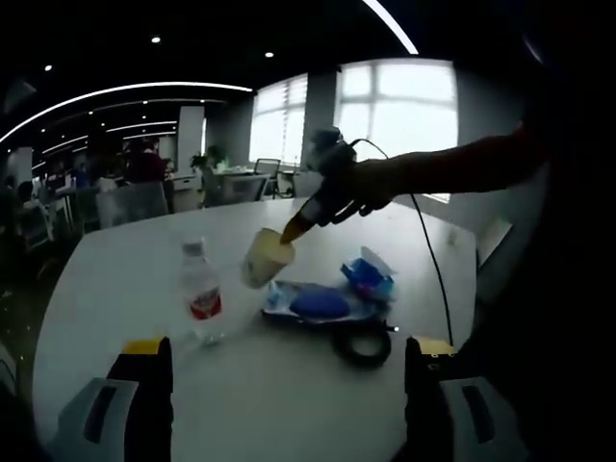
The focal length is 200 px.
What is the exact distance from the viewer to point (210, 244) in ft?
1.973

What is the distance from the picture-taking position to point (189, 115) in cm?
408.4

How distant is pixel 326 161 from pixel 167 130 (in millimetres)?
6064

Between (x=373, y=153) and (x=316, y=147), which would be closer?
(x=316, y=147)

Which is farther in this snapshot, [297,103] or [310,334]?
[297,103]

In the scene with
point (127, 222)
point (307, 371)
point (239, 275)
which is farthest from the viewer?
point (127, 222)

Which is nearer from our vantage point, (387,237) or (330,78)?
(387,237)

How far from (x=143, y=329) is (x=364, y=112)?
283.4 cm

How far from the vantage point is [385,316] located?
14.34 inches

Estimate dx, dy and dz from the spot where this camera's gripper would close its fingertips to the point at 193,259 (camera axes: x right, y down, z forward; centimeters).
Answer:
(-13.2, -3.0, 11.0)

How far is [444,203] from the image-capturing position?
1644mm

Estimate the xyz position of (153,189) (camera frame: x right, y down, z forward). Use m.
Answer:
(-0.865, -0.322, 0.952)

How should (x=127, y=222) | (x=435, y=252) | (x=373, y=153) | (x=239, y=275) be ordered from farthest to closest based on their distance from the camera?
(x=373, y=153) > (x=127, y=222) > (x=435, y=252) > (x=239, y=275)

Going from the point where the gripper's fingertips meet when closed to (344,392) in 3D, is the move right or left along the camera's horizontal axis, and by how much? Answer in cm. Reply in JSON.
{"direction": "right", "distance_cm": 6.5}

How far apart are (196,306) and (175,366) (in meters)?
0.115

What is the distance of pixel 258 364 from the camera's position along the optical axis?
264mm

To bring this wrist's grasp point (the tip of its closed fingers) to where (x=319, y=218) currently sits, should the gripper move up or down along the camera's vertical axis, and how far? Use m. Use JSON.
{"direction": "up", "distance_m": 0.085}

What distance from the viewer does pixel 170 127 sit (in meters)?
4.099

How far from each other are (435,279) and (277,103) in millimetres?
4093

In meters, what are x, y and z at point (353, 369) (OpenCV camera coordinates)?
(0.083, 0.192, 0.261)

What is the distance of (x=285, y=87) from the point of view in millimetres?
3032

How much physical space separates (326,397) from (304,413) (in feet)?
0.131

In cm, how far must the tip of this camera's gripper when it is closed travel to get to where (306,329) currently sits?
23.5

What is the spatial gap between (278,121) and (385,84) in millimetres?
2228

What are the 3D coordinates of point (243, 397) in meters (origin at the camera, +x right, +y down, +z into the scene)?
(-0.076, 0.208, 0.209)

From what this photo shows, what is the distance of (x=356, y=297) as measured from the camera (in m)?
0.408

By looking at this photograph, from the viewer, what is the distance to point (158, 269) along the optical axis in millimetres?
457
